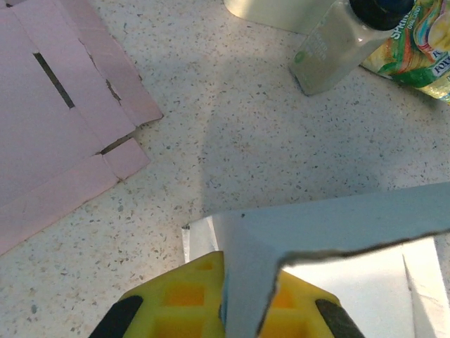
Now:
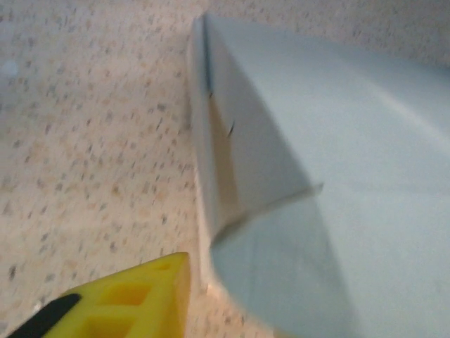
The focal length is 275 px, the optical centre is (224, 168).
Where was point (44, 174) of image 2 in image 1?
out of view
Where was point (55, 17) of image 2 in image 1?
[154, 248]
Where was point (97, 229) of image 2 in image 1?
out of view
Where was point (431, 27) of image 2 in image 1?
out of view
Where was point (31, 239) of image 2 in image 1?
out of view
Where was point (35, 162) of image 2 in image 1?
out of view
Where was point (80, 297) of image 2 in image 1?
on the gripper
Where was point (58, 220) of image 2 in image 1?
out of view
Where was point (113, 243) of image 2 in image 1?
out of view
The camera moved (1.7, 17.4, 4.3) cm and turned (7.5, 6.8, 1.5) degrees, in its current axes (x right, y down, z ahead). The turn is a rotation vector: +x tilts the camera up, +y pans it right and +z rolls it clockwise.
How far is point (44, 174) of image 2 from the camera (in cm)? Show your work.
Same point in image 1: out of view, so can't triangulate
Estimated depth ≈ 11.7 cm
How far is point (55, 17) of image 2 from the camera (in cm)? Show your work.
Same point in image 1: (154, 248)
Lens distortion: small
Without the rotation = (154, 248) rotated by (-7.5, -6.8, -1.5) degrees = (116, 295)
Disparity in y = 295 - 17 = 278 px
Pixels from centre = 295 - 168 = 127 px
Depth = (focal length * move down - pixels from centre * move ahead) / disparity = (275 * 17.4 - 127 * 4.3) / 278 = (4785 - 546.1) / 278 = 4238.9 / 278 = 15.2 cm
